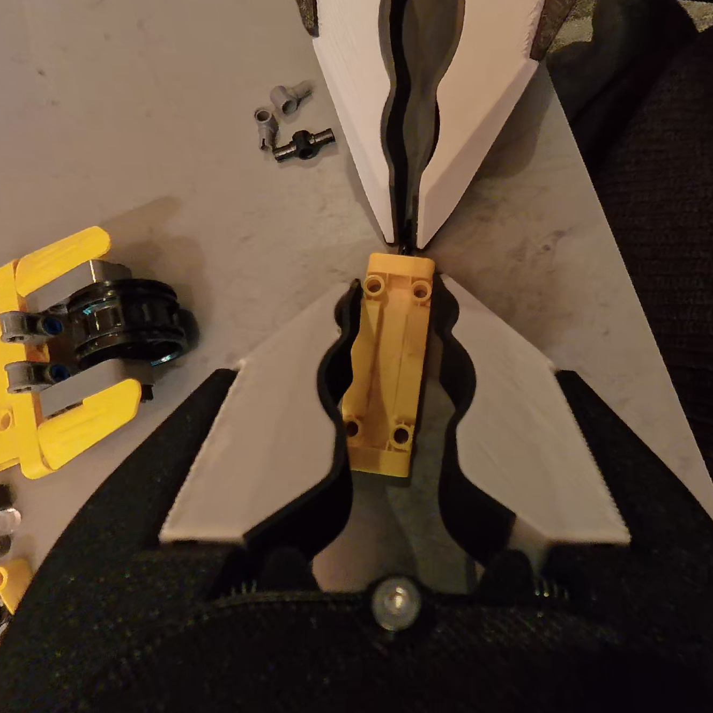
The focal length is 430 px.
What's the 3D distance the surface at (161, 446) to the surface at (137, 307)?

Around 7.1 cm

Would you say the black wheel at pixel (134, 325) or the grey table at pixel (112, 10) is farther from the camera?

The grey table

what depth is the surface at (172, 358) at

Around 15.3 cm

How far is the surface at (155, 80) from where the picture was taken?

Around 18.1 cm

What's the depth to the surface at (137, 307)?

Around 13.8 cm

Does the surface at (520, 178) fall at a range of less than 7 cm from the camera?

No

